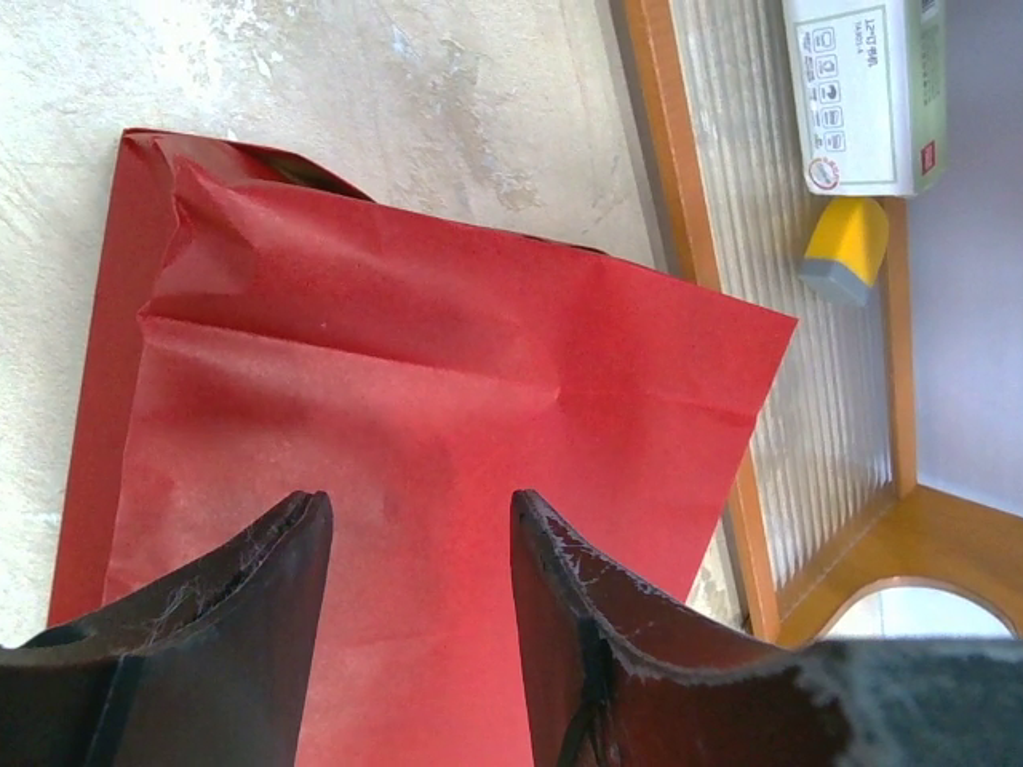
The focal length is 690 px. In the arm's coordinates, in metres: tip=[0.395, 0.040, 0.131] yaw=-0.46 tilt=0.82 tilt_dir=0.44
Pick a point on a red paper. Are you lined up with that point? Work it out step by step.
Red paper: pixel (394, 358)
Going straight down, the gripper lands at: (339, 451)
Error right in the picture ≈ 0.014 m
Error up in the picture ≈ 0.025 m
Picture right, in the arm's axes = (cos(yaw), sin(yaw)) = (cos(-0.46), sin(-0.46)) = (0.896, -0.444)
Picture up, in the arm's axes = (-sin(yaw), cos(yaw)) = (0.444, 0.896)
Move = error right × picture right + error up × picture up = 0.014 × (0.896, -0.444) + 0.025 × (0.444, 0.896) = (0.024, 0.016) m
Goal = tip + move = (0.395, 0.040) + (0.024, 0.016) = (0.419, 0.056) m
Distance to move = √(0.024² + 0.016²) = 0.029 m
Lined up (within 0.02 m)? 0.029 ≥ 0.02, so no
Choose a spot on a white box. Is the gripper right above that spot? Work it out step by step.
White box: pixel (863, 43)
Going straight down, the gripper lands at: (339, 451)
Error right in the picture ≈ 0.255 m
Error up in the picture ≈ 0.139 m
Picture right, in the arm's axes = (cos(yaw), sin(yaw)) = (cos(-0.46), sin(-0.46)) = (0.896, -0.444)
Picture up, in the arm's axes = (-sin(yaw), cos(yaw)) = (0.444, 0.896)
Move = error right × picture right + error up × picture up = 0.255 × (0.896, -0.444) + 0.139 × (0.444, 0.896) = (0.290, 0.011) m
Goal = tip + move = (0.395, 0.040) + (0.290, 0.011) = (0.685, 0.051) m
Distance to move = √(0.290² + 0.011²) = 0.290 m
Lined up (within 0.02 m)? 0.290 ≥ 0.02, so no
